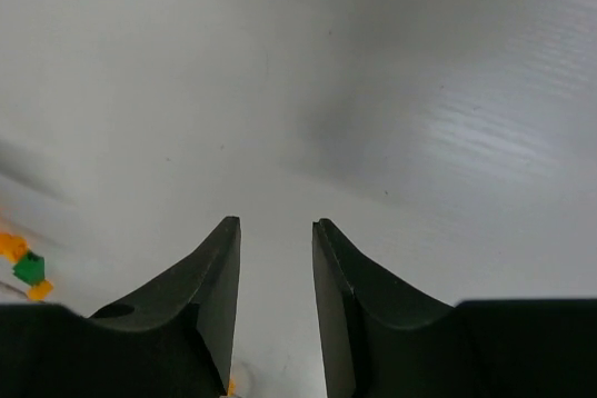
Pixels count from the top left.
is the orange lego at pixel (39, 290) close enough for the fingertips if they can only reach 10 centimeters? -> no
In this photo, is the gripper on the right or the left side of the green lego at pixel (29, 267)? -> right
